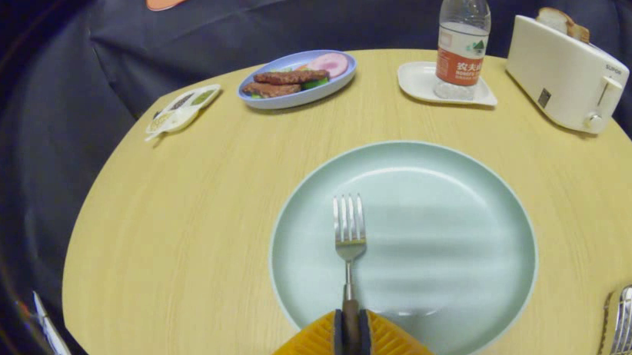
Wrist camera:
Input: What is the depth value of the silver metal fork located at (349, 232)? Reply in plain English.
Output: Relative to the camera, the silver metal fork located at (349, 232) sits at a depth of 0.199 m.
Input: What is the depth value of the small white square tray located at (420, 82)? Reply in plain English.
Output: Relative to the camera, the small white square tray located at (420, 82) sits at a depth of 0.344 m.
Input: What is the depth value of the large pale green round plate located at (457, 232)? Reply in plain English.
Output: Relative to the camera, the large pale green round plate located at (457, 232) sits at a depth of 0.177 m.
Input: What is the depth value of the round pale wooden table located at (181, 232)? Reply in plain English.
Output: Relative to the camera, the round pale wooden table located at (181, 232) sits at a depth of 0.251 m.
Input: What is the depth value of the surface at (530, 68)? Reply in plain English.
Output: Relative to the camera, the surface at (530, 68) sits at a depth of 0.238 m.
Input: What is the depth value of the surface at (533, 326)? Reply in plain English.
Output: Relative to the camera, the surface at (533, 326) sits at a depth of 0.099 m.
